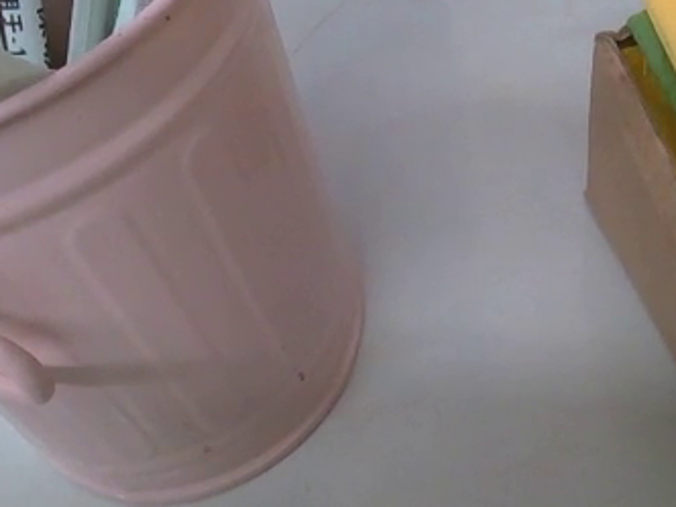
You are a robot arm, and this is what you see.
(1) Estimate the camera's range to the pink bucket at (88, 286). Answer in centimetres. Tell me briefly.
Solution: 12.2 cm from the camera.
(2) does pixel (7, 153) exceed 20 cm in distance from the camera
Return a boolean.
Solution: false
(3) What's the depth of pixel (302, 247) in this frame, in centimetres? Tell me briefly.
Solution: 16.1 cm, roughly.
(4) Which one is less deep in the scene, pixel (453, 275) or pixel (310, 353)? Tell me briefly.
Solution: Pixel (310, 353), by the look of it.
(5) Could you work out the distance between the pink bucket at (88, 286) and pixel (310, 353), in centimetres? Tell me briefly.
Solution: roughly 6.5 cm
